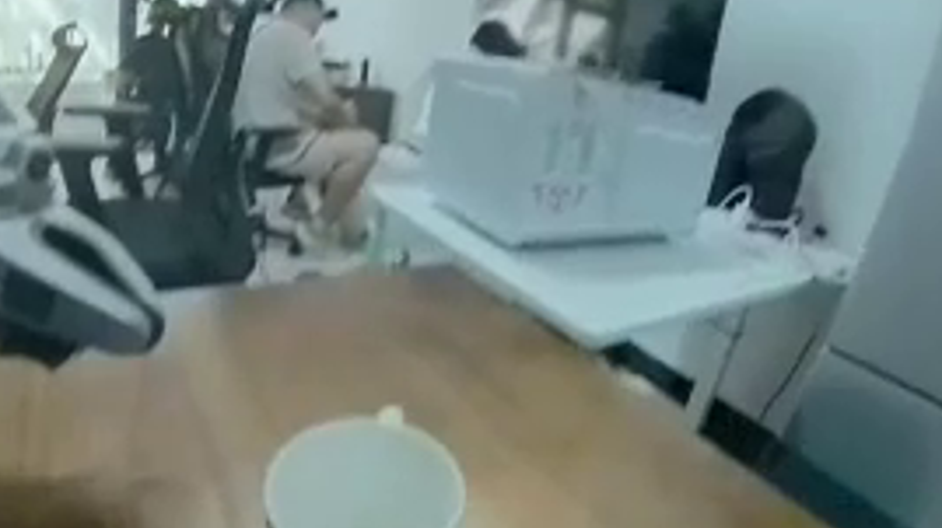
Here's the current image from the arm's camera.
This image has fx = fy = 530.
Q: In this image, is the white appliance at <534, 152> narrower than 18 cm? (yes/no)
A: No.
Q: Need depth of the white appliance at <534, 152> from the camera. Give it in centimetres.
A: 69.8
